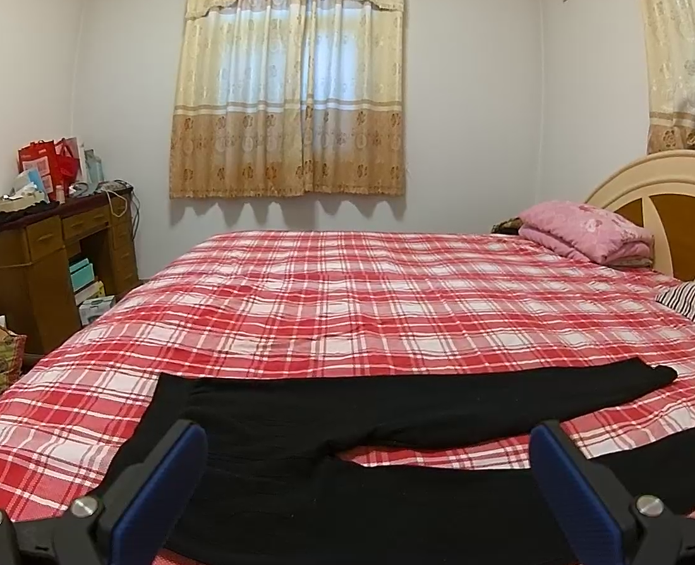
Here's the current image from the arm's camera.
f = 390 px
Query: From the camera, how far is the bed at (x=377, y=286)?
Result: Approx. 0.95 m.
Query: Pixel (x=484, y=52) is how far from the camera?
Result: Approx. 2.10 m.
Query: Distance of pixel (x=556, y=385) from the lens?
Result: Approx. 0.51 m.
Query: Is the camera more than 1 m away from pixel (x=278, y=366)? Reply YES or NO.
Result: NO.
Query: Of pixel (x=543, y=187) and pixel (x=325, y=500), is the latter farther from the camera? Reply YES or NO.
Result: NO.
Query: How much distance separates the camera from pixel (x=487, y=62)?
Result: Approx. 2.12 m.
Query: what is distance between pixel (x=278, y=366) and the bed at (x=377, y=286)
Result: Approx. 0.43 m.
